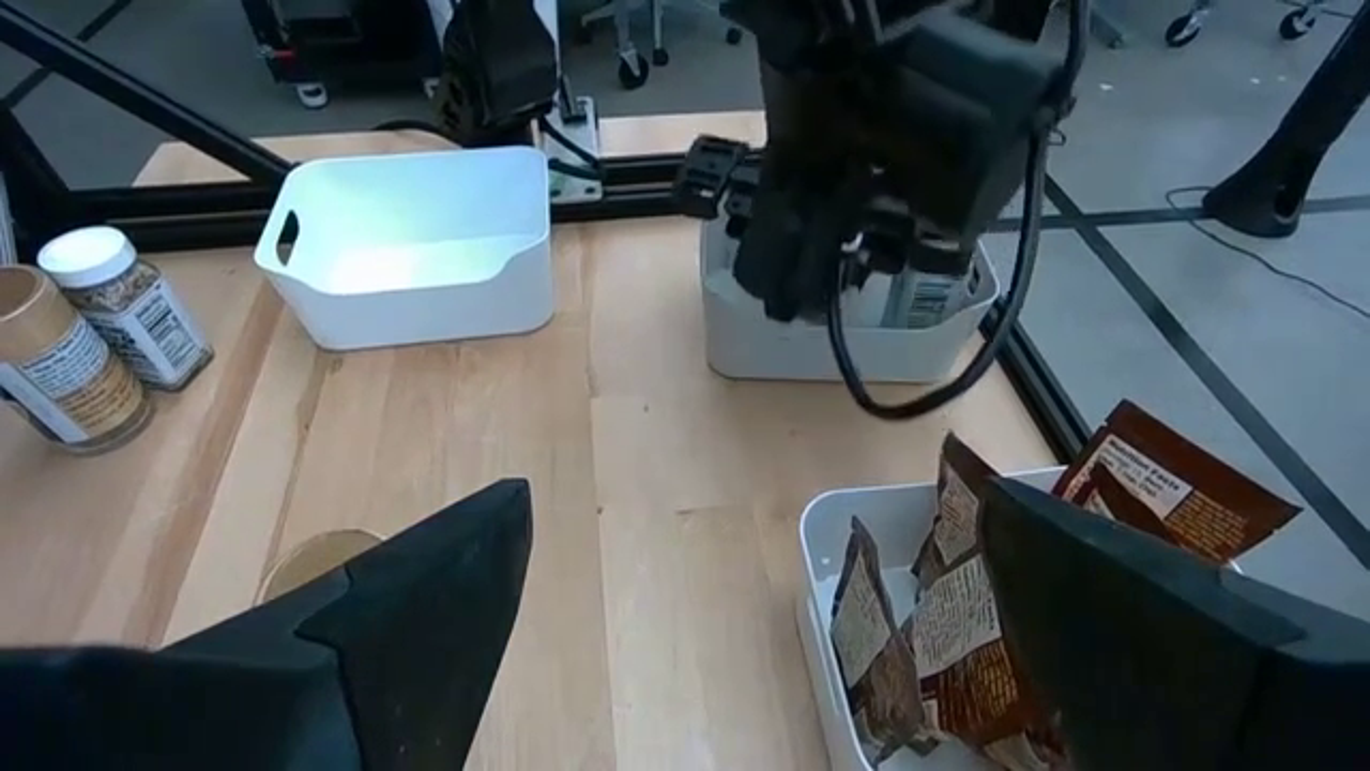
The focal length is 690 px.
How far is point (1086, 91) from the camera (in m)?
2.732
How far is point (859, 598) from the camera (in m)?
0.286
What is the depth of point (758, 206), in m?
0.363
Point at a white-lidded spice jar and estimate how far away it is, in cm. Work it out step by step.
Pixel: (116, 288)
Edges: (99, 329), (161, 274)
Apparent span = √((161 − 99)² + (329 − 274)²) = 83 px
Physical span ≈ 4.9 cm
Depth = focal length × physical span ÷ apparent span = 690 × 4.9 ÷ 83 = 40.7 cm
